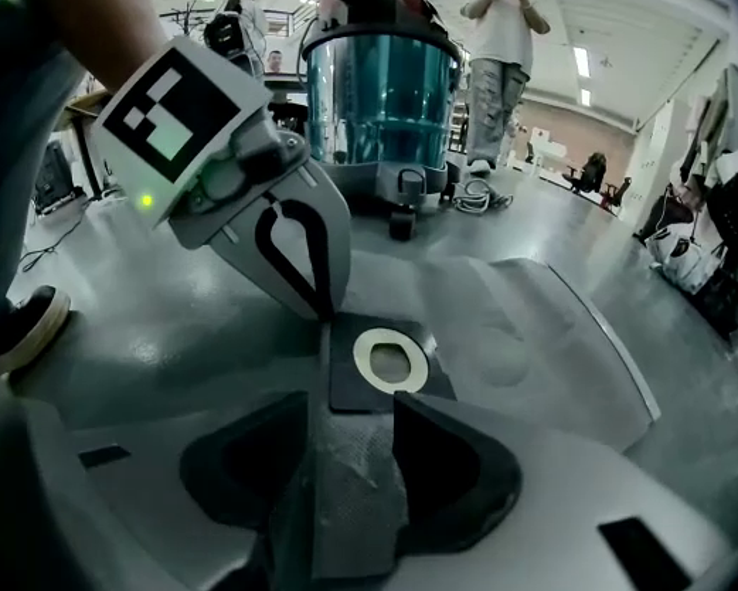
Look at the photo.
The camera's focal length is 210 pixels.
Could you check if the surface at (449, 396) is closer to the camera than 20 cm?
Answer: yep
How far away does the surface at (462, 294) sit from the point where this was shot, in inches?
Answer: 8.7 in
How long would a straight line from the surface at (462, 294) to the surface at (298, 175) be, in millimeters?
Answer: 192 mm
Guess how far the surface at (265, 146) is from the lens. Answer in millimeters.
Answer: 82 mm
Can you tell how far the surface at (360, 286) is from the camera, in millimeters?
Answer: 213 mm
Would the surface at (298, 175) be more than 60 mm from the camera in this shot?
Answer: yep
